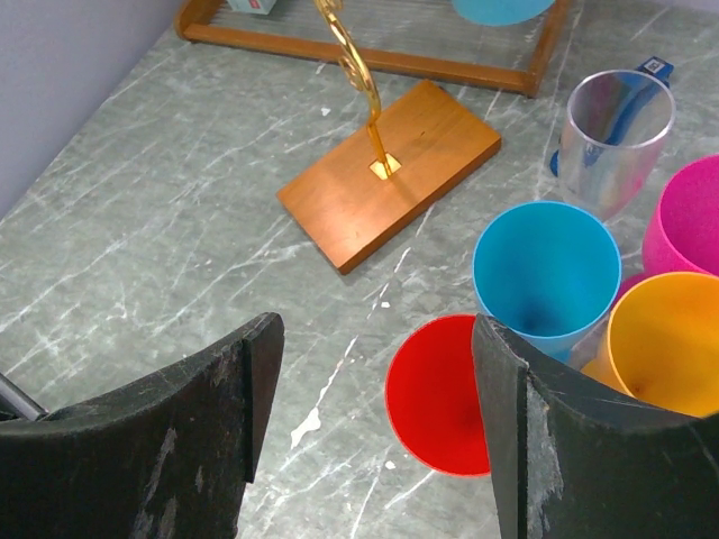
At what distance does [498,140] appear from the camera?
479mm

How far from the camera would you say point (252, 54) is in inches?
25.73

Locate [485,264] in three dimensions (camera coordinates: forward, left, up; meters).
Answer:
(0.297, -0.079, 0.003)

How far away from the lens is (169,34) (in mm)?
717

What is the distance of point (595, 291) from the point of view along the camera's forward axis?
29.1 cm

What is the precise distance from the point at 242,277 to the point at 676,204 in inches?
15.50

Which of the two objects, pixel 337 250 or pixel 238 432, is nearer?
pixel 238 432

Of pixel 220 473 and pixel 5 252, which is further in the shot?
pixel 5 252

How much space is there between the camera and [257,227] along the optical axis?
0.54 meters

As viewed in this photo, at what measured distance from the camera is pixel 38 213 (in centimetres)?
63.4

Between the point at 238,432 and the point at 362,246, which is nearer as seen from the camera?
the point at 238,432

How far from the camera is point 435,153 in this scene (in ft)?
1.61

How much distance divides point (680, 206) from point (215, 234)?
441 millimetres

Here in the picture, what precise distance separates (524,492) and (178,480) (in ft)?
0.20

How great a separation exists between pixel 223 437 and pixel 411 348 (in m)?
0.18

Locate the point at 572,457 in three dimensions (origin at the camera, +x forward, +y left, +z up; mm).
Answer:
(66, -30, -26)

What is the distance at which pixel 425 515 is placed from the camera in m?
0.38

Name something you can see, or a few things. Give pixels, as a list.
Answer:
- red glass [439,393]
